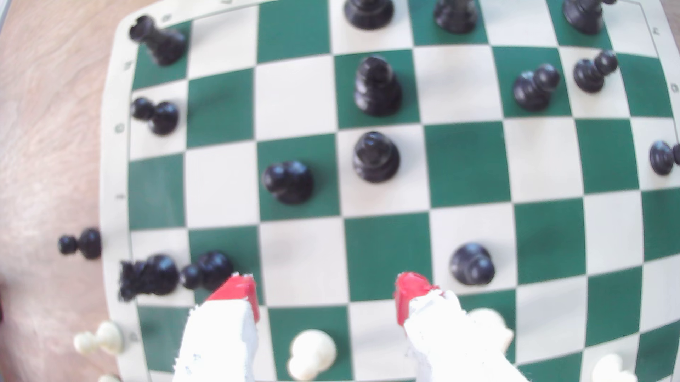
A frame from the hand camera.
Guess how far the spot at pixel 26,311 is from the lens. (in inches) Approximately 8.1 in.
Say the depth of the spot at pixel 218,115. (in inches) Approximately 7.8 in.
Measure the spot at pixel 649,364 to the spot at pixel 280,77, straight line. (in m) Approximately 0.252 m.
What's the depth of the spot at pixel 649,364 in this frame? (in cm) Approximately 17.1 cm.
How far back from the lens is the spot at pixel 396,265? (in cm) Approximately 18.7 cm.
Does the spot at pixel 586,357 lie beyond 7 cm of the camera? Yes.
